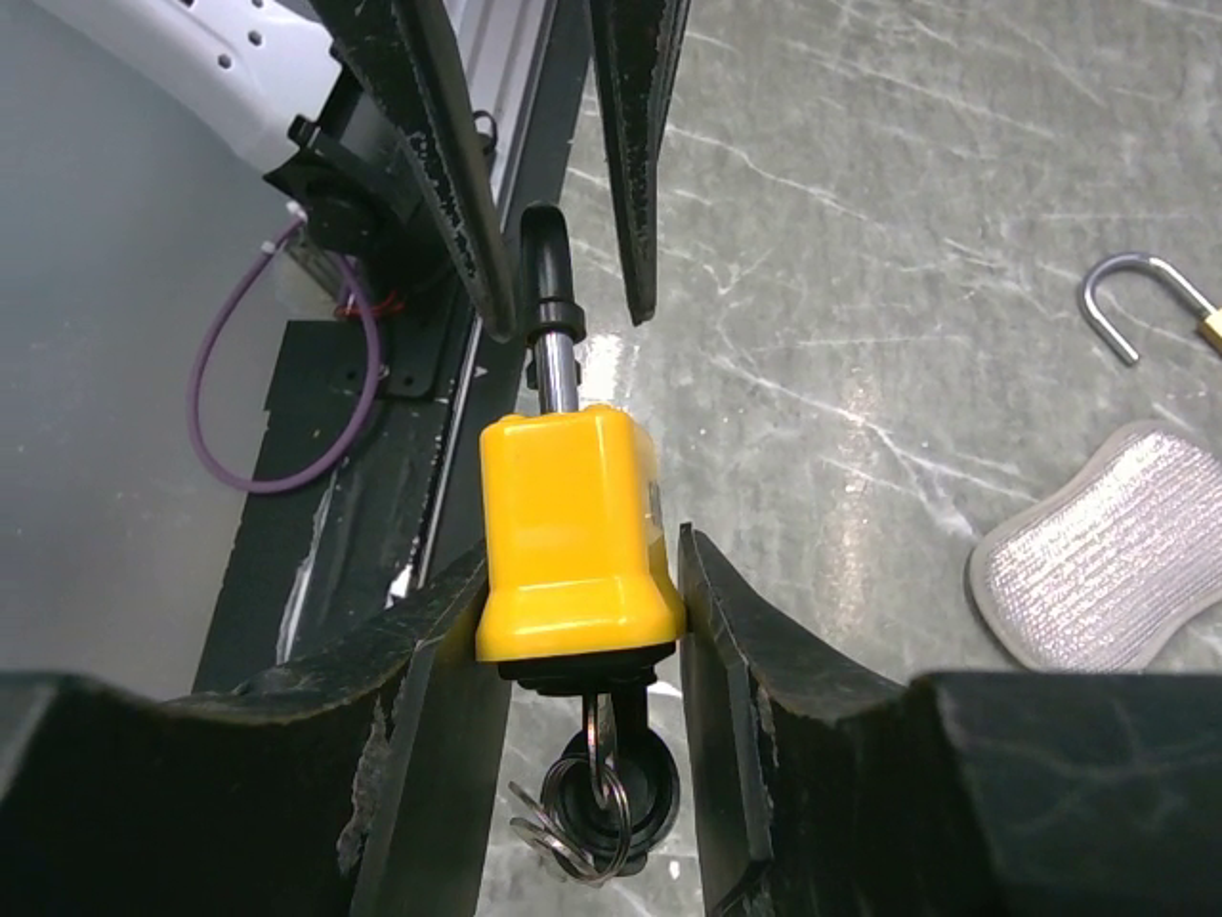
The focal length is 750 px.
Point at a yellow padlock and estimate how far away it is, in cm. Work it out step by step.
Pixel: (579, 577)
Edges: (559, 412), (583, 654)
Apparent size = √((583 − 559)² + (654 − 412)²) = 243 px
Actual size ≈ 3.4 cm
Depth = focal length × actual size / apparent size = 750 × 3.4 / 243 = 10.5 cm
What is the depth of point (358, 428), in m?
0.461
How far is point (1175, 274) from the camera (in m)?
0.429
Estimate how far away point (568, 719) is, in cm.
40.6
